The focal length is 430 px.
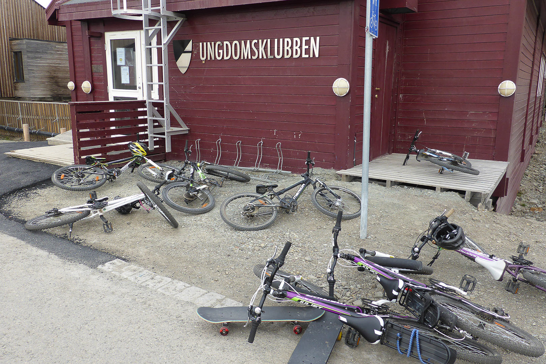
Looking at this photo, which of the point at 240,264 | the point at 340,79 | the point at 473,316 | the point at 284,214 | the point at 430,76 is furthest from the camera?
the point at 430,76

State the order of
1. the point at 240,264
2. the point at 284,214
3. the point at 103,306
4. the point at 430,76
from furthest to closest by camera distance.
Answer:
the point at 430,76 > the point at 284,214 > the point at 240,264 > the point at 103,306

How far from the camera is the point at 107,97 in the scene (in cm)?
1044

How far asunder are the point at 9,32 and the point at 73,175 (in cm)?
1583

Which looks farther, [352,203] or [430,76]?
[430,76]

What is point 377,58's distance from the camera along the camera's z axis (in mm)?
8102

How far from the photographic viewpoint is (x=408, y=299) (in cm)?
350

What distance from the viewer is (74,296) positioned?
409 centimetres

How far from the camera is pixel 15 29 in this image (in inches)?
767

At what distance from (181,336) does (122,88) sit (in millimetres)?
8060

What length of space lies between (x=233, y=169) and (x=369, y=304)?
4892 millimetres

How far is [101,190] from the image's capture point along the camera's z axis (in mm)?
7484

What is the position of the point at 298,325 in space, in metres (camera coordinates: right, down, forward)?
(0.21, 1.18, 3.56)

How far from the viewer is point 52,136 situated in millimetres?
15500

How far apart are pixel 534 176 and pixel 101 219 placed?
42.1 ft

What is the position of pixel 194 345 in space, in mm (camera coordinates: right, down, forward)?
(-612, 1270, 3367)

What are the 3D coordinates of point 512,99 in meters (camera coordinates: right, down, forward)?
(4.34, -1.49, 7.86)

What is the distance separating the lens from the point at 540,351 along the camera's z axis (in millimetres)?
3088

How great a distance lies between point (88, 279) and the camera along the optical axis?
4.43 metres

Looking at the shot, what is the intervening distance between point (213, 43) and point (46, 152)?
4574 mm

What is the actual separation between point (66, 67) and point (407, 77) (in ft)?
56.2

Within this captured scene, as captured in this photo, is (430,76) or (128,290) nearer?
(128,290)

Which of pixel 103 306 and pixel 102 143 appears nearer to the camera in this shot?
pixel 103 306
